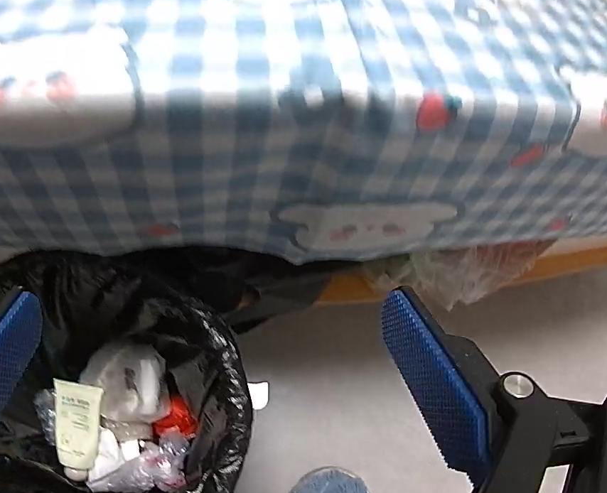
Query: What is the distance between the camera and the spot at (315, 138)?
Result: I'd estimate 20.2 centimeters.
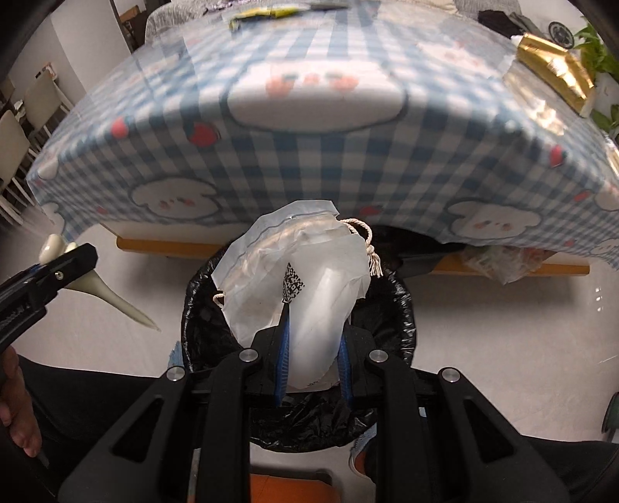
Query: What is the distance between the camera and the desk at (309, 154)?
Result: I'd estimate 15.1 centimeters.
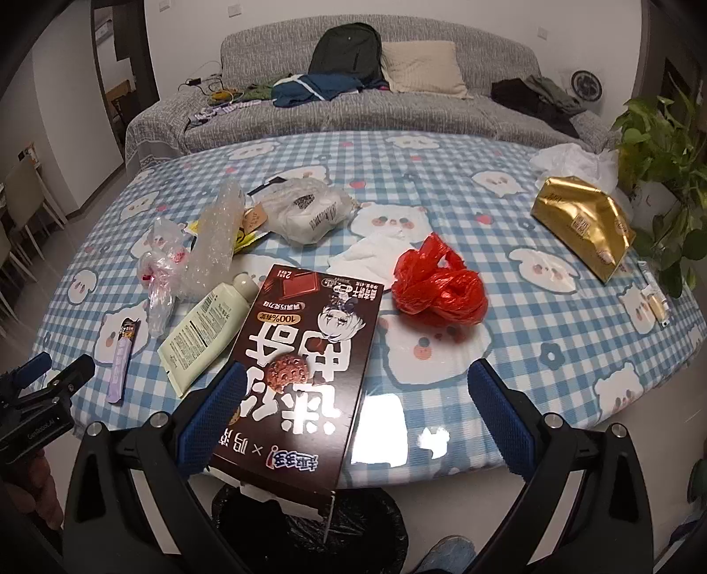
Query: What is the distance between the camera and the brown box at (301, 371)?
Result: I'd estimate 16.0 centimeters.
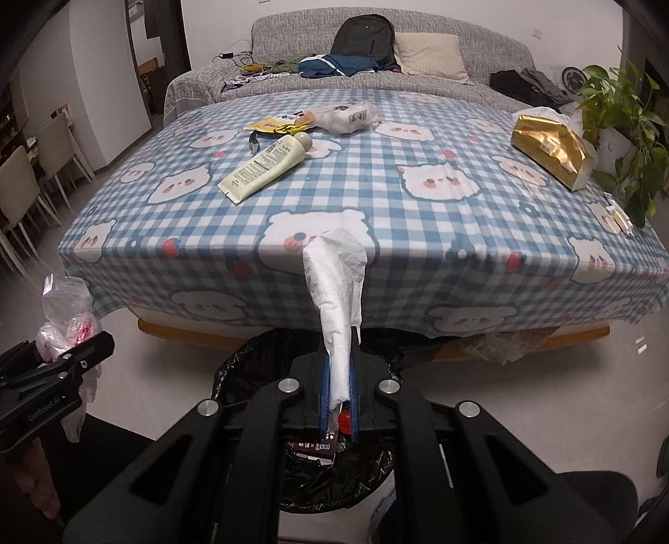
Query: What is the distance between the camera and the yellow wrapper at (272, 124)?
Result: I'd estimate 36.8 centimeters.
